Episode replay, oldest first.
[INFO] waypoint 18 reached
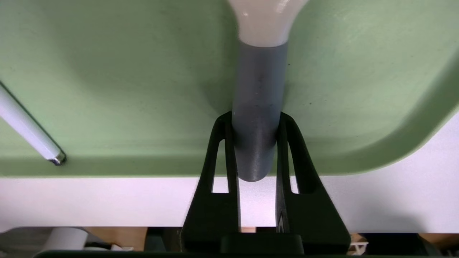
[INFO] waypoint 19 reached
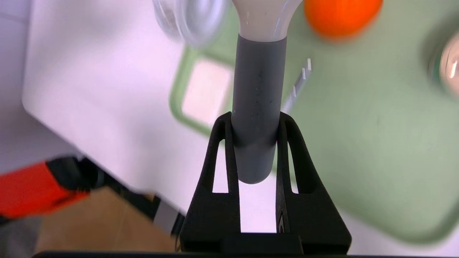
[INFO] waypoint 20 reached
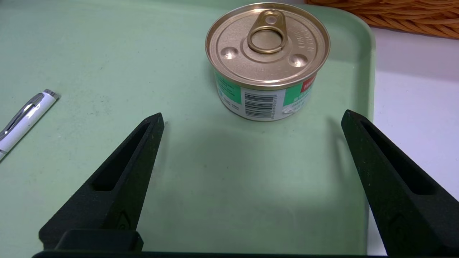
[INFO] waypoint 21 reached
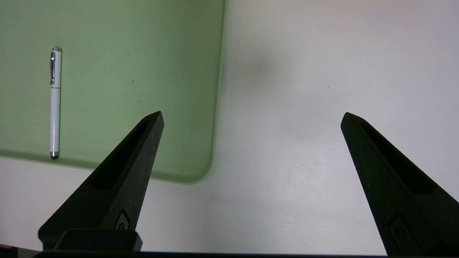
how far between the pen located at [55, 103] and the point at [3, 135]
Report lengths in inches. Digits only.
3.5
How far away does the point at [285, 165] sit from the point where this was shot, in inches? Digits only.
10.9
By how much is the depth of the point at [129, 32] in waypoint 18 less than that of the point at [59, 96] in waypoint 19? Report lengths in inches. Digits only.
15.1
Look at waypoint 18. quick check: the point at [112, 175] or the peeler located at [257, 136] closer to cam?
peeler located at [257, 136]
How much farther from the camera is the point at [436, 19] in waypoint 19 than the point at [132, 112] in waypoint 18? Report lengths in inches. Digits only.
4.8
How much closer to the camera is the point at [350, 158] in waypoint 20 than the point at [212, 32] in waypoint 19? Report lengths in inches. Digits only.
6.9
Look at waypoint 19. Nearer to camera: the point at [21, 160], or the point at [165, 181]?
point at [165, 181]
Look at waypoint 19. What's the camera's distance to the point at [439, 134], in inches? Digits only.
9.8
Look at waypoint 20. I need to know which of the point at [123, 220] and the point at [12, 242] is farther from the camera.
point at [12, 242]
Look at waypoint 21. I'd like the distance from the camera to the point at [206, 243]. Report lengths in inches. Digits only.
11.6
